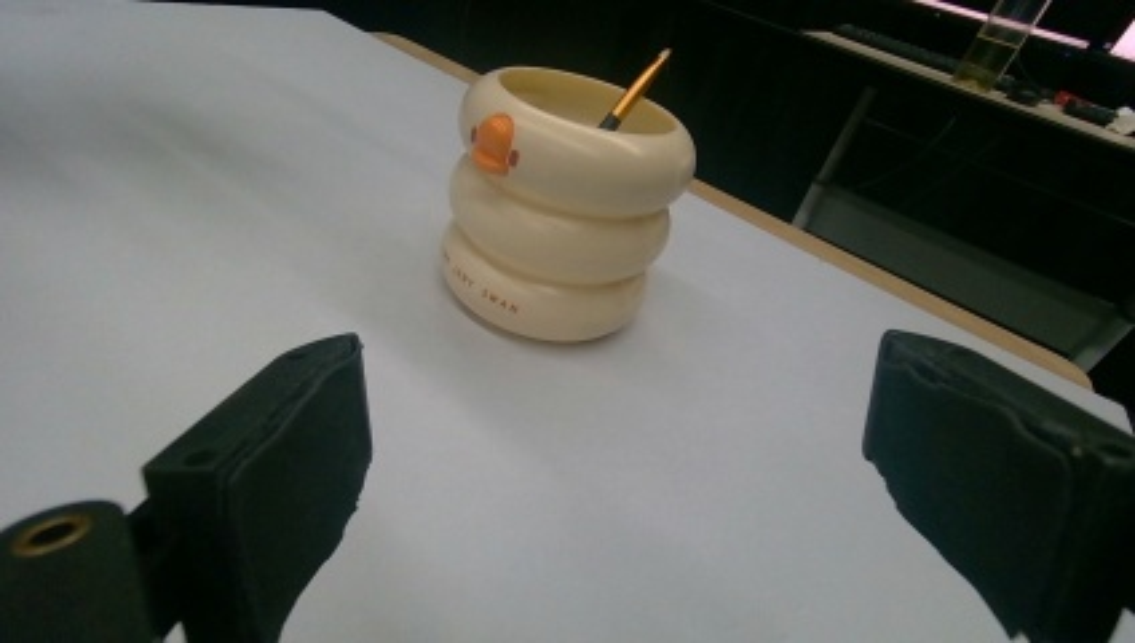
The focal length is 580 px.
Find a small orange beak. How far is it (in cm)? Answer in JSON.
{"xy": [493, 154], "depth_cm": 21.7}
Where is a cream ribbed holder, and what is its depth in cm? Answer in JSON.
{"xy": [566, 186], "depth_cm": 21.8}
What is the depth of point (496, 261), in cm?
24.8
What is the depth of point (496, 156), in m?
0.218
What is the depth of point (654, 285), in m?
0.341
